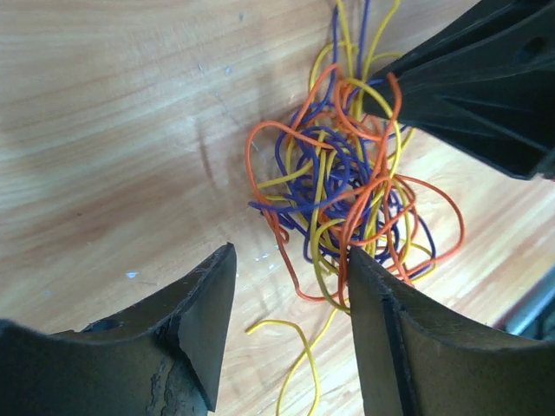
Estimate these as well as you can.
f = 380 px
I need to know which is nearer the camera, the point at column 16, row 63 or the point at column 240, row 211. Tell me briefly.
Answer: Should be the point at column 16, row 63.
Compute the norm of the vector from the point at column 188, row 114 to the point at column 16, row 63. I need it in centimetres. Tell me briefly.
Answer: I get 5.4 cm.
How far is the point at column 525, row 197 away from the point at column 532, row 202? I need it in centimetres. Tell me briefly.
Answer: I get 1.8 cm.
